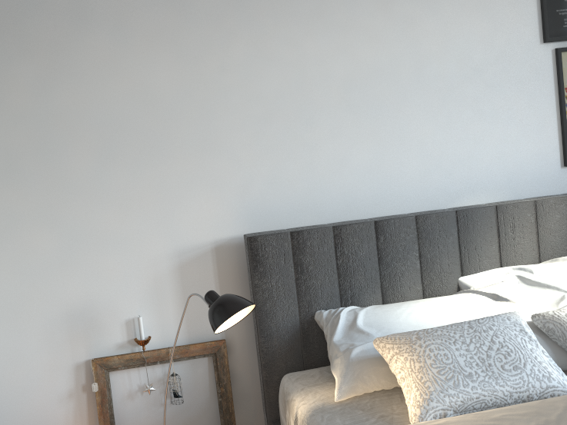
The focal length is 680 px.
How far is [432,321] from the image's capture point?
2.44 m

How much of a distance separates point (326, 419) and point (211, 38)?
1.49 meters

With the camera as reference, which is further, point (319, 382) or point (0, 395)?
point (0, 395)

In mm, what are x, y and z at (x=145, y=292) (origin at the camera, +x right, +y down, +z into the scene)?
(-545, 316, 2683)

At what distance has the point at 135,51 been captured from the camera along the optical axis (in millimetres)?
2608

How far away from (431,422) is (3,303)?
1643 millimetres

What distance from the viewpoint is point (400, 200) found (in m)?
2.85

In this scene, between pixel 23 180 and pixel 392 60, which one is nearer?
pixel 23 180

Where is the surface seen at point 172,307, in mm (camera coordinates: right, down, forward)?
(-441, 377, 2706)

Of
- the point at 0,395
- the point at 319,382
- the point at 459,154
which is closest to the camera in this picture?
the point at 319,382

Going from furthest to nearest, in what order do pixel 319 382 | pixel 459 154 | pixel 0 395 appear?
pixel 459 154 > pixel 0 395 > pixel 319 382

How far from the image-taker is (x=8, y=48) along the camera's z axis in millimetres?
2522

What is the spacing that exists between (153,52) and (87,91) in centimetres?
30

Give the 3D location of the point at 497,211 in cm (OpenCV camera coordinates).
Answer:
(85, 0, 276)

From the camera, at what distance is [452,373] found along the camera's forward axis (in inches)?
79.9

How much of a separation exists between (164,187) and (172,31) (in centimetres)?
61

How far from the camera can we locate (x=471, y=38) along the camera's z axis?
2.86m

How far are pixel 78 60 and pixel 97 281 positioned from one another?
2.82ft

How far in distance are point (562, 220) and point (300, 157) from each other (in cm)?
109

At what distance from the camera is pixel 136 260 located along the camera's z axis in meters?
2.67

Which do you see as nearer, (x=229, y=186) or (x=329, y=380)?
(x=329, y=380)

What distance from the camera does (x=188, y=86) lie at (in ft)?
8.72

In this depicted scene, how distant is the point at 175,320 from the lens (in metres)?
2.71
